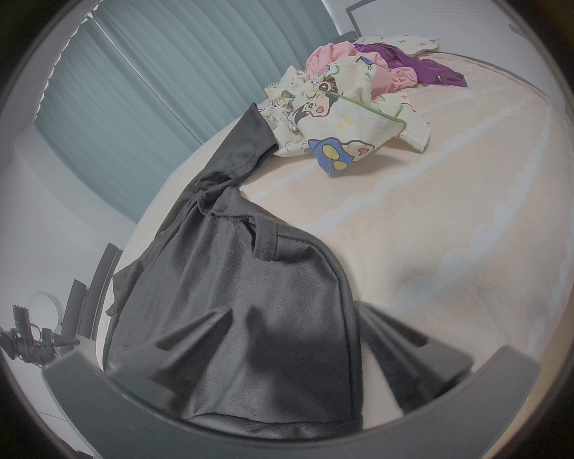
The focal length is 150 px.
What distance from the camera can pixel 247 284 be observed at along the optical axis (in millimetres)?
111

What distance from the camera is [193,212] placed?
204 millimetres

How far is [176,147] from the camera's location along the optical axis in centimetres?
124.4

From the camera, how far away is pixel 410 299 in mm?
61

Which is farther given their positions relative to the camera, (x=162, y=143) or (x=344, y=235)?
(x=162, y=143)

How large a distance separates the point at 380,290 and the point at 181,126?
179.1 centimetres

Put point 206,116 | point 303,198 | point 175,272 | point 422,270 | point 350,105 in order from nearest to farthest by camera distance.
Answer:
point 422,270 → point 350,105 → point 303,198 → point 175,272 → point 206,116

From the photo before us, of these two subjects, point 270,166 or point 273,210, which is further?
point 270,166

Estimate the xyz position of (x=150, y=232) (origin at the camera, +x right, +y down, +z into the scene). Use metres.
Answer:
(-0.415, 0.008, 0.380)

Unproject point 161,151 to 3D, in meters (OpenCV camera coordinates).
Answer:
(-1.286, -0.804, 1.223)

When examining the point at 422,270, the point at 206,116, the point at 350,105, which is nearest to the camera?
the point at 422,270

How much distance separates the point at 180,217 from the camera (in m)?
0.24

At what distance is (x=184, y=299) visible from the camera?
13.4 cm

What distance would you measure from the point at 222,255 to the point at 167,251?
0.490 ft

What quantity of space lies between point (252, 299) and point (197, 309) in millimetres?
66

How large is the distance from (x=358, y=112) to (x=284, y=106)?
197mm

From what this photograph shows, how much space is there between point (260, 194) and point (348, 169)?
0.324 ft

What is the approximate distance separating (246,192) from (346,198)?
0.423 ft

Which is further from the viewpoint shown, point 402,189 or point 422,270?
point 402,189

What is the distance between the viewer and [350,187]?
0.394ft

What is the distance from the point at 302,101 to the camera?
175 mm

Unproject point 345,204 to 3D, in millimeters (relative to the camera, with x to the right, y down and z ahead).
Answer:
(45, -19, 113)

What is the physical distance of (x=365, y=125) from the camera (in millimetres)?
87
